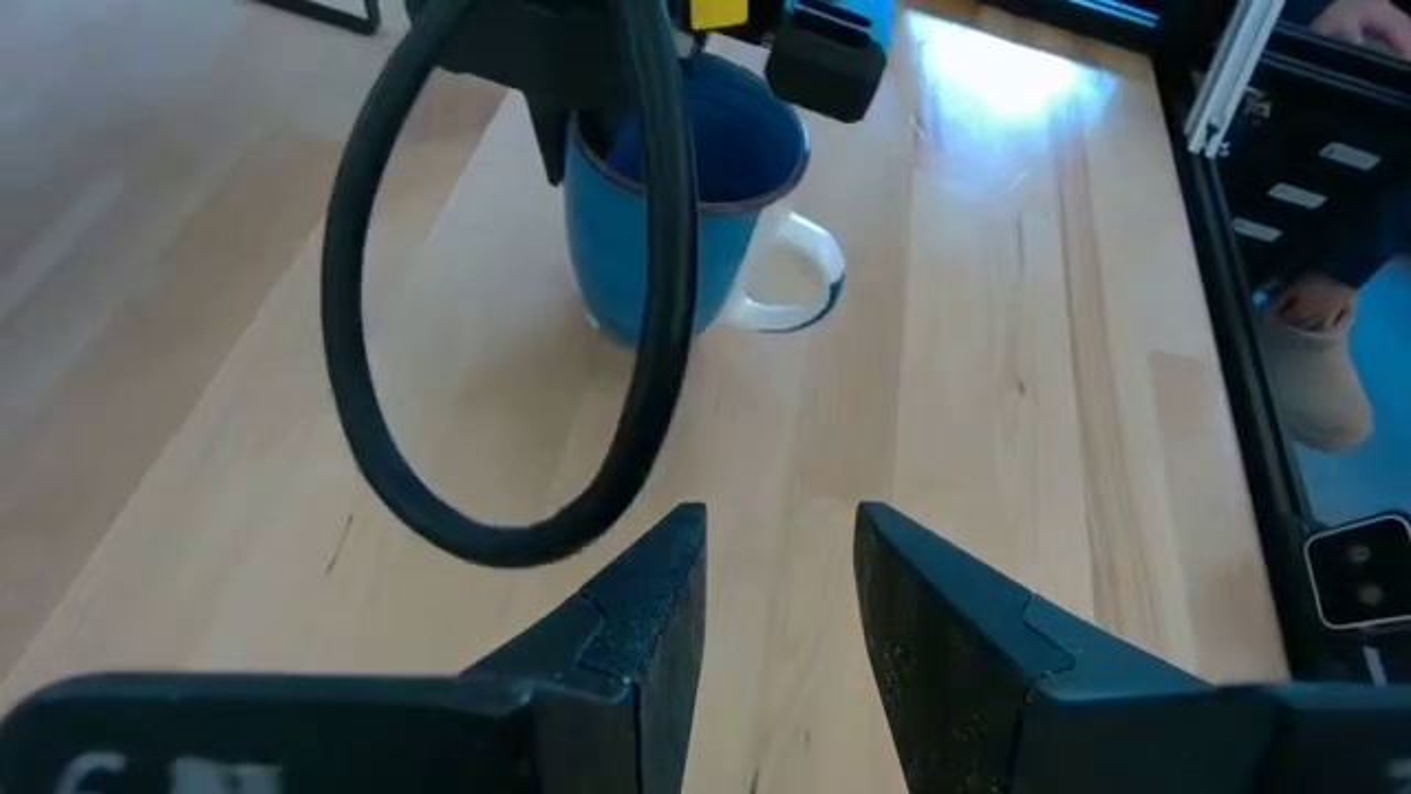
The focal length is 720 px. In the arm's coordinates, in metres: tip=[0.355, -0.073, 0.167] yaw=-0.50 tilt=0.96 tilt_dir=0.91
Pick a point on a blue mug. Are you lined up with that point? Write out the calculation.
Blue mug: pixel (746, 129)
Where the gripper would land if it went straight down: (634, 727)
Gap right in the image: about 0.014 m
Gap up in the image: about 0.182 m
Image right, in the arm's axes = (cos(yaw), sin(yaw)) = (cos(-0.50), sin(-0.50)) = (0.878, -0.479)
Image up, in the arm's axes = (-sin(yaw), cos(yaw)) = (0.479, 0.878)
Move = gap right * image right + gap up * image up = 0.014 * (0.878, -0.479) + 0.182 * (0.479, 0.878) = (0.099, 0.153) m
New position = tip + move = (0.355, -0.073) + (0.099, 0.153) = (0.454, 0.080) m
Length of the move = sqrt(0.099^2 + 0.153^2) = 0.182 m
Lined up (within 0.02 m)? 0.182 >= 0.02, so no
